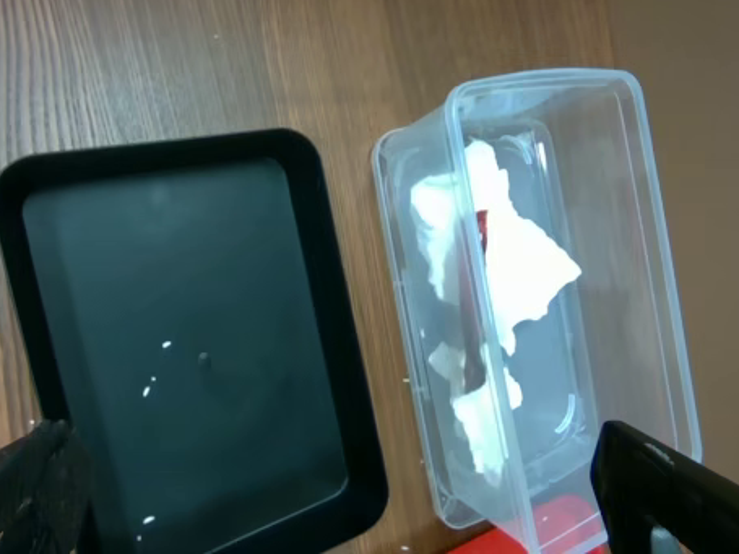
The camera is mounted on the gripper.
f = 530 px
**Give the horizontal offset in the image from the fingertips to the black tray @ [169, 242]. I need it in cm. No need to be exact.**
About 11 centimetres to the left.

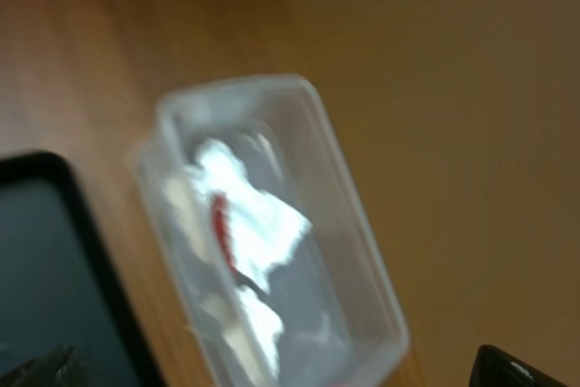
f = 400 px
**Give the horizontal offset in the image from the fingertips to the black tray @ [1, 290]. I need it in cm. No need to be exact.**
About 22 centimetres to the left.

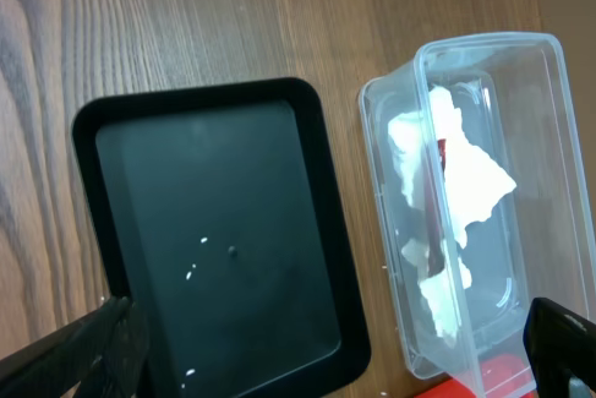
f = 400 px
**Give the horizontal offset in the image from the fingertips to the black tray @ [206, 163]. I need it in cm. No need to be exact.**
About 11 centimetres to the left.

